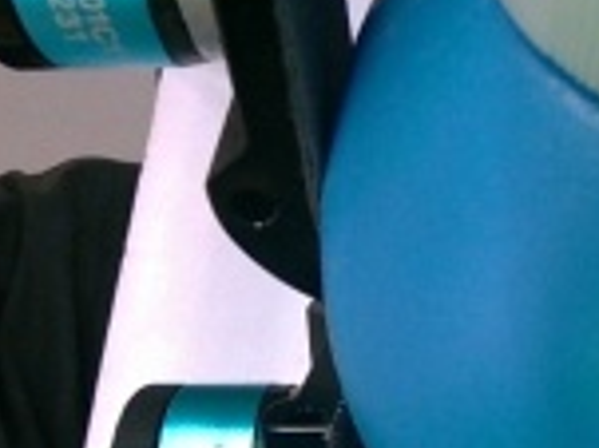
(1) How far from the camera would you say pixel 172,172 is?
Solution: 0.407 m
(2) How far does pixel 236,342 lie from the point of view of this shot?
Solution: 0.359 m
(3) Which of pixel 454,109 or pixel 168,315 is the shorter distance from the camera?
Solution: pixel 454,109
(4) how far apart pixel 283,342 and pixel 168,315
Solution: 0.050 m
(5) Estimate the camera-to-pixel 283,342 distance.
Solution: 0.354 m
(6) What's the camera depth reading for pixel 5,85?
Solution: 1.465 m
